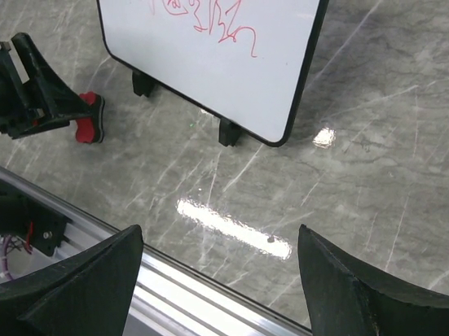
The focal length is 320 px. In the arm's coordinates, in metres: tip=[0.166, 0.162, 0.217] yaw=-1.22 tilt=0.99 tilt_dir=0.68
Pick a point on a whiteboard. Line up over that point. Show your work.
Whiteboard: pixel (235, 56)
Spot straight below the gripper: (315, 217)
Gap right in the picture ≈ -0.058 m
Gap up in the picture ≈ 0.155 m
Picture right, in the arm's axes = (cos(yaw), sin(yaw)) = (cos(-1.22), sin(-1.22)) = (0.344, -0.939)
Picture up, in the arm's axes = (-sin(yaw), cos(yaw)) = (0.939, 0.344)
Move = gap right · picture right + gap up · picture up = -0.058 · (0.344, -0.939) + 0.155 · (0.939, 0.344) = (0.126, 0.108) m
New position = tip + move = (0.166, 0.162) + (0.126, 0.108) = (0.292, 0.270) m
Distance to move = √(0.126² + 0.108²) = 0.166 m
Lined up before the move (within 0.02 m)? 0.166 ≥ 0.02, so no
